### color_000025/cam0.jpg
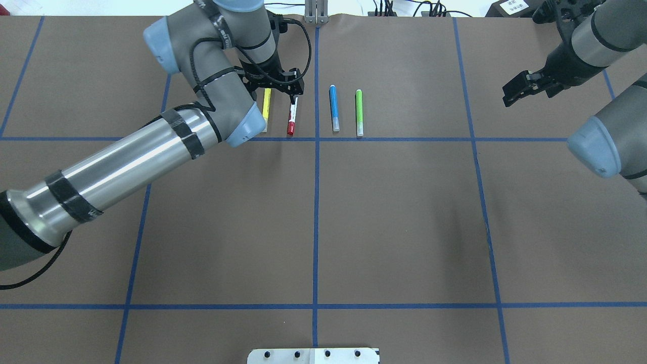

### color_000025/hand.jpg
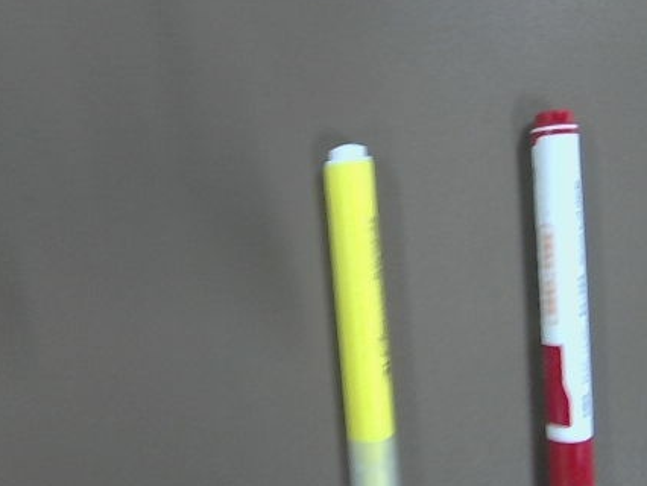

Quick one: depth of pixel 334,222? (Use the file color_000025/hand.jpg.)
0.229 m
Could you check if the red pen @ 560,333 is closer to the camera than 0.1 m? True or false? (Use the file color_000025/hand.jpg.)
False
